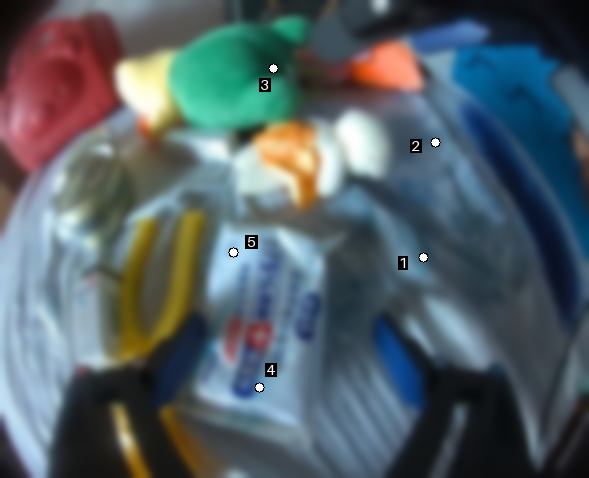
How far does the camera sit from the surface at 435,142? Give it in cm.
19.0 centimeters
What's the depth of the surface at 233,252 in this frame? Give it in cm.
11.0 centimeters
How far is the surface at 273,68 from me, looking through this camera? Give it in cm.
13.2 centimeters
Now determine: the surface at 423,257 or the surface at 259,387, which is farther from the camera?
the surface at 423,257
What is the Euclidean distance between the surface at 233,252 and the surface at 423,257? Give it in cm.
10.9 centimeters
